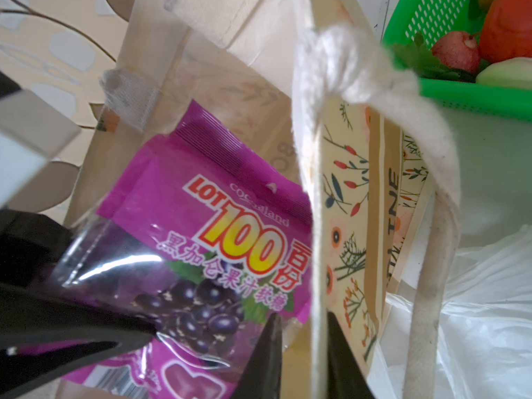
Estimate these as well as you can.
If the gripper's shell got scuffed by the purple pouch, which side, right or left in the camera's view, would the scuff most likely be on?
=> Left.
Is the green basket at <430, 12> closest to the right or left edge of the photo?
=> Right.
